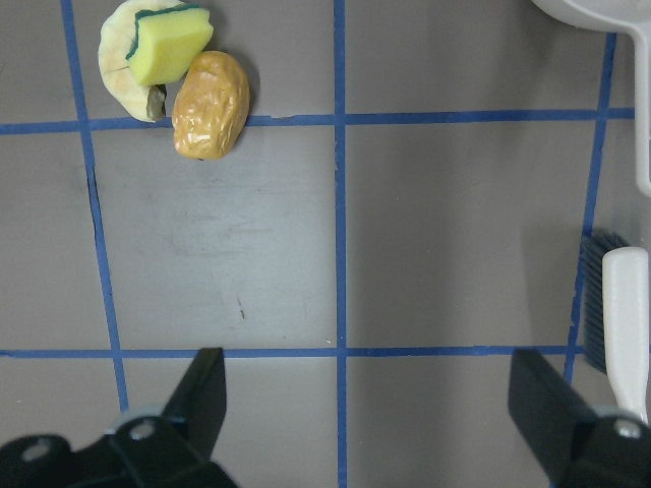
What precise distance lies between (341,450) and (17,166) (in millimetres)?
432

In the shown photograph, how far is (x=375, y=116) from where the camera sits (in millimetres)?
437

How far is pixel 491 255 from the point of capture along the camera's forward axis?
18.04 inches

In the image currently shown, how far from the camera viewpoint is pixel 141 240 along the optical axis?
0.463 metres

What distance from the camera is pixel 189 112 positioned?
393 mm

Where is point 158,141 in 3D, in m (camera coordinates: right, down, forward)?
(-0.163, -0.096, 0.447)

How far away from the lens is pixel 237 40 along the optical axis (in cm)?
42.8

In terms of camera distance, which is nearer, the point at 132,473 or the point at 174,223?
the point at 132,473

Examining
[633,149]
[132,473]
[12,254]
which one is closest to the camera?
[132,473]

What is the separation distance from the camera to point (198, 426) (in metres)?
0.108

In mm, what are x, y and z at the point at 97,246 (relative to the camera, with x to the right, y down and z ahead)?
(-231, 4, 466)

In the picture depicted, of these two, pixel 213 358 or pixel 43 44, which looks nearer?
pixel 213 358

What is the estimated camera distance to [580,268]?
45.9cm

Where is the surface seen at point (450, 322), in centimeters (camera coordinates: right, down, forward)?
(12.0, 8.0, 47.1)

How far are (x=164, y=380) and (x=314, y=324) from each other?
168mm

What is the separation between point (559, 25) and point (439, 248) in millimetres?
226

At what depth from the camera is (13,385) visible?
0.492 m

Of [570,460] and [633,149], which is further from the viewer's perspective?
[633,149]

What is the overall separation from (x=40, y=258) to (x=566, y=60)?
0.536 meters

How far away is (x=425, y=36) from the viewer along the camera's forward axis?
42.3 cm

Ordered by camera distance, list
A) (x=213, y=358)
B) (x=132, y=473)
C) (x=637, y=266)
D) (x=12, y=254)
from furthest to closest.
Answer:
(x=12, y=254) → (x=637, y=266) → (x=213, y=358) → (x=132, y=473)

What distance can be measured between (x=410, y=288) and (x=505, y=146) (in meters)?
0.161

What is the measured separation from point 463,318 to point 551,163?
0.561 ft
